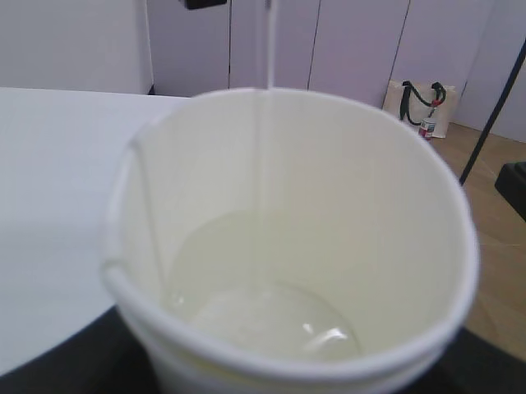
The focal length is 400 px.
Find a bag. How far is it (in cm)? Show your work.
Location: (408, 100)
Edge pixels: (386, 96), (453, 114)
Size in pixels = sqrt((453 - 386)**2 + (114 - 96)**2) = 69 px
Real size ~ 32.8 cm
Distance from the camera = focal length * real size / size in pixels = 400 * 32.8 / 69 = 190.1 cm
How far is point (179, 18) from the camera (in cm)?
153.7
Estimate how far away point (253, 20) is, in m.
1.542
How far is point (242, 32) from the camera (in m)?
1.568
